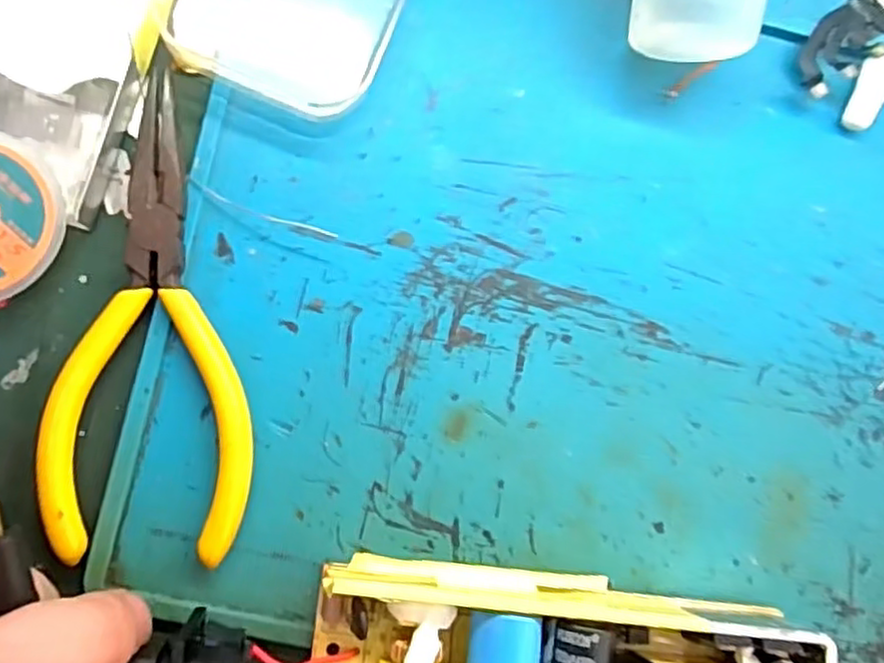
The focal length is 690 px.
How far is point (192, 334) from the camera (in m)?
0.18
